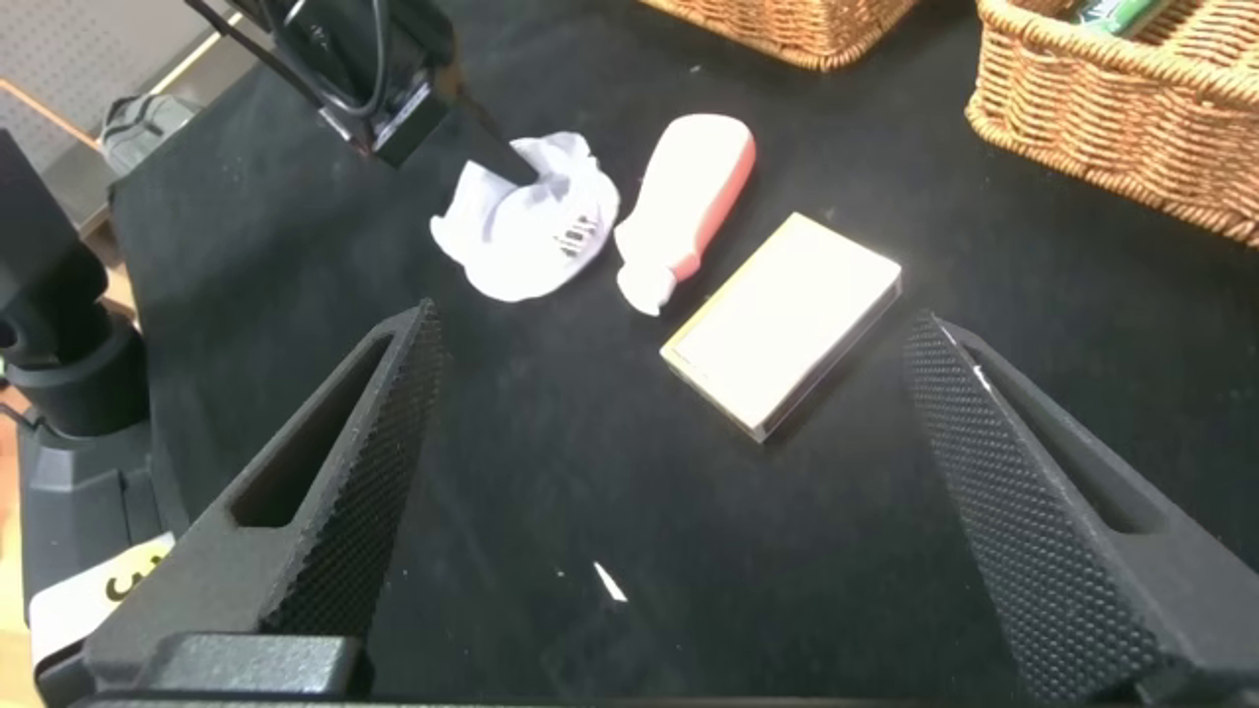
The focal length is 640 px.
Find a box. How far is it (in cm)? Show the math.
Position in the image: (783, 321)
Opposite edges: (708, 399), (854, 242)
Size in the image = sqrt((854 - 708)**2 + (399 - 242)**2) = 214 px
Actual size ~ 9.7 cm
Depth = focal length * actual size / size in the image = 640 * 9.7 / 214 = 29.0 cm
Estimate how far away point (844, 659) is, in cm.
22.9
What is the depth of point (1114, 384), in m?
0.23
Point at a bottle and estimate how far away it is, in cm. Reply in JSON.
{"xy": [685, 199], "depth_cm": 32.5}
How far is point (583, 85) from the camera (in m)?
0.44
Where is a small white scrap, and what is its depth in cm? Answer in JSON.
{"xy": [612, 583], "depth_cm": 27.5}
